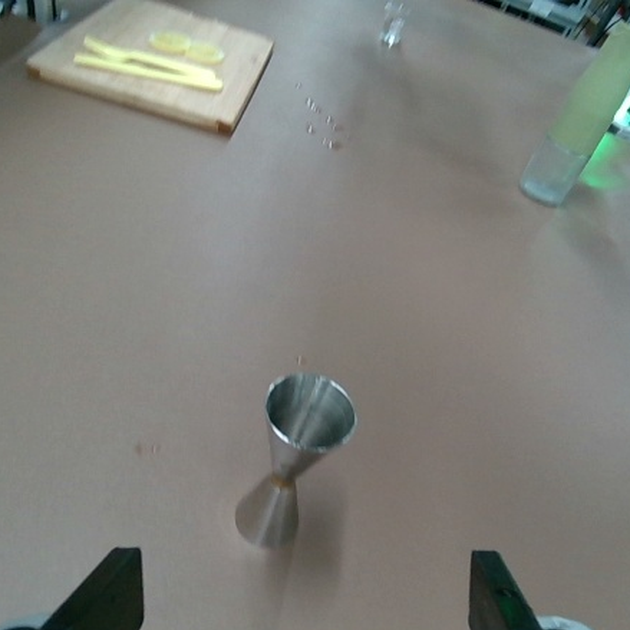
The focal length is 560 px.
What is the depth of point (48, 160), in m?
0.55
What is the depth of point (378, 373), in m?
0.48
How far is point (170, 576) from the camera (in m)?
0.32
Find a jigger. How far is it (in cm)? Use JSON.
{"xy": [312, 416], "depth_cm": 30.0}
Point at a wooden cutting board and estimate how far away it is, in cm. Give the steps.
Position in the image: (53, 65)
Endpoints: (69, 31), (255, 87)
Size in pixels = √((255 - 69)² + (87 - 31)²) = 194 px
Real size ≈ 24.2 cm
Distance = focal length · real size / size in pixels = 560 · 24.2 / 194 = 69.9 cm
